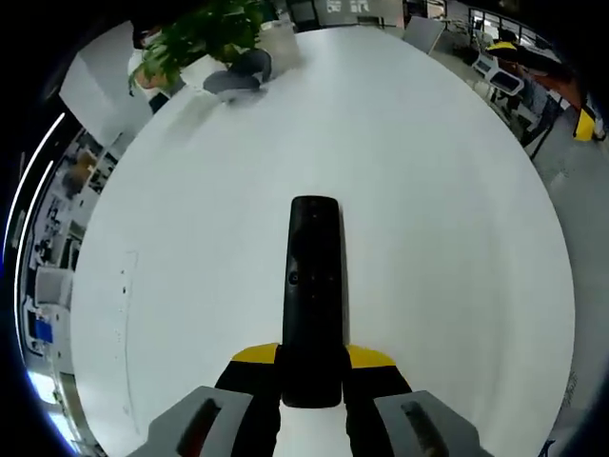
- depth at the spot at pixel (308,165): 194 mm
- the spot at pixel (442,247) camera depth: 137 mm
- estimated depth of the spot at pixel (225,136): 256 mm
